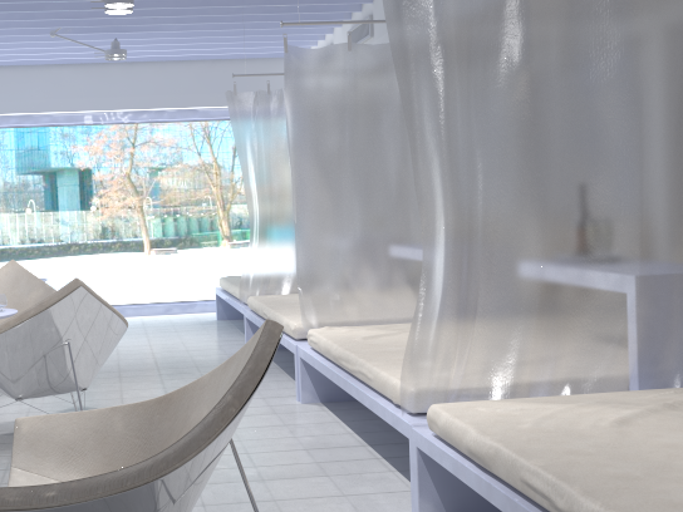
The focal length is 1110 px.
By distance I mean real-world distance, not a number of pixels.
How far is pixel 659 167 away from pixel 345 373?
5.41 ft

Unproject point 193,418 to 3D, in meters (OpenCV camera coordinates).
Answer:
(-0.39, 0.43, 2.95)

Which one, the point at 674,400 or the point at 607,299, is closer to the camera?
the point at 674,400

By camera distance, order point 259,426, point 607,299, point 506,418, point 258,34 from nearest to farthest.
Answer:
point 506,418 → point 607,299 → point 259,426 → point 258,34

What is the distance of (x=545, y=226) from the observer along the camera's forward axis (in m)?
3.72

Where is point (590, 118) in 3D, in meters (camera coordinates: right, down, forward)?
(0.81, -0.45, 3.77)

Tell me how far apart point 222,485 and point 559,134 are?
5.74 feet

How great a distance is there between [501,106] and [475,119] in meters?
0.09

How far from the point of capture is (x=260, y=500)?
3.93 meters

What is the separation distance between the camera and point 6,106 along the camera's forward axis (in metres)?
10.3

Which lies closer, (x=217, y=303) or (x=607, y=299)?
(x=607, y=299)

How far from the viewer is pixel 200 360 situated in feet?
24.6

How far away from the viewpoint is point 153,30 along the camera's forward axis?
8.78 m

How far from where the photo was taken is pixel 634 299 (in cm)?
377

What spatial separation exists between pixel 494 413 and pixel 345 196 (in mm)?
2672

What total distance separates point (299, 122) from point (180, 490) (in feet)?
11.6

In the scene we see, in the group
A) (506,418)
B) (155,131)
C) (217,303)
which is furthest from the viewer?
(155,131)

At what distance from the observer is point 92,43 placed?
30.7 ft

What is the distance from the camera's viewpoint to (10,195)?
12.0 m

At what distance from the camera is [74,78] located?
10.4m

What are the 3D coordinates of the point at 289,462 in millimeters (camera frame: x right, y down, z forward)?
(-211, 833, 4493)

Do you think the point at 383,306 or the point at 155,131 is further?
the point at 155,131

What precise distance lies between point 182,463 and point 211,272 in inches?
401
